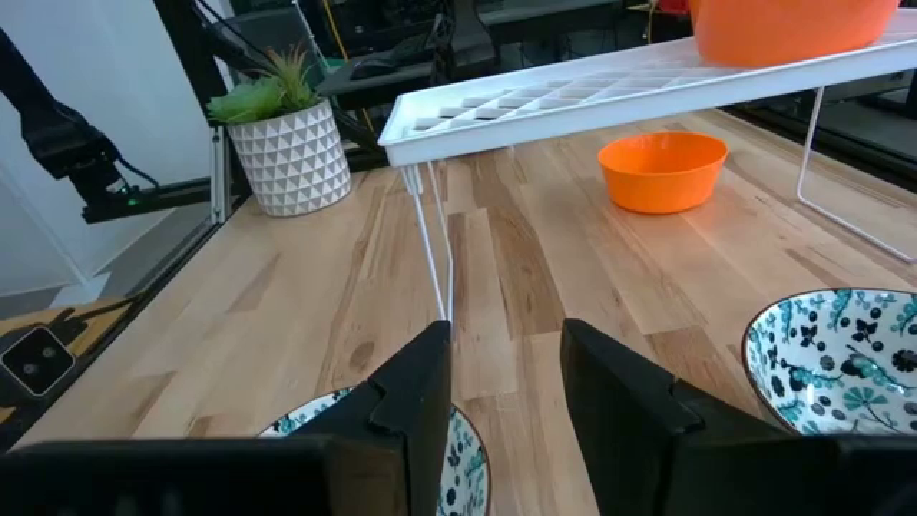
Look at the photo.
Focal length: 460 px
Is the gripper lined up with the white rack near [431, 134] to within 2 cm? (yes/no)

No.

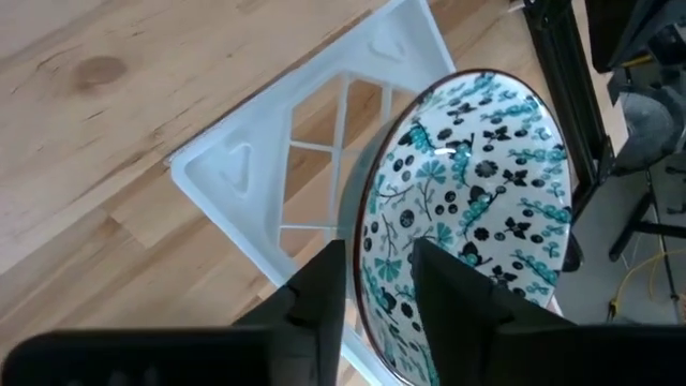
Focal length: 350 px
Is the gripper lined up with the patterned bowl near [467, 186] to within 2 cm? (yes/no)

No.

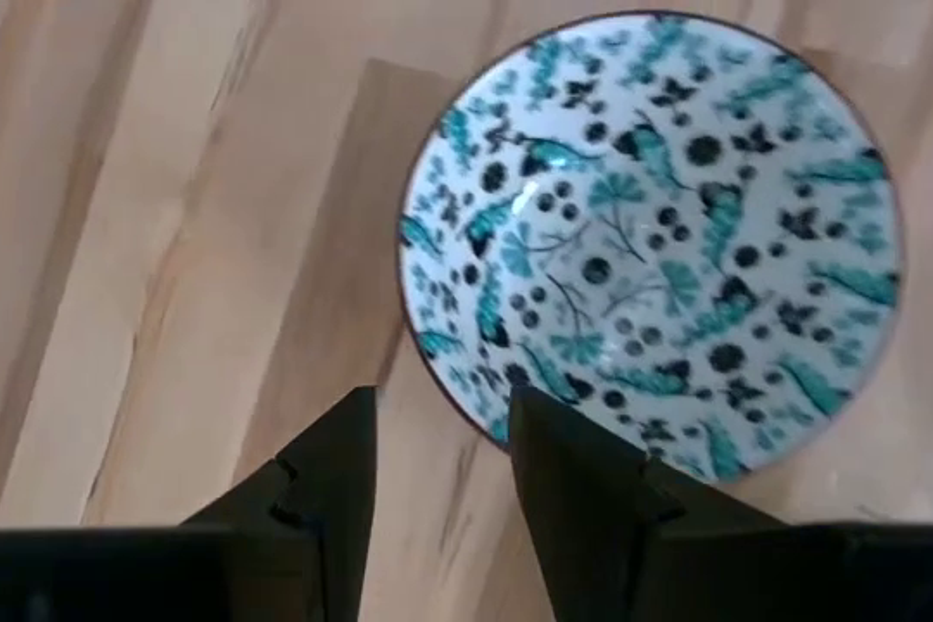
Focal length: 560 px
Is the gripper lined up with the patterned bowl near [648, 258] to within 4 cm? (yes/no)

No.

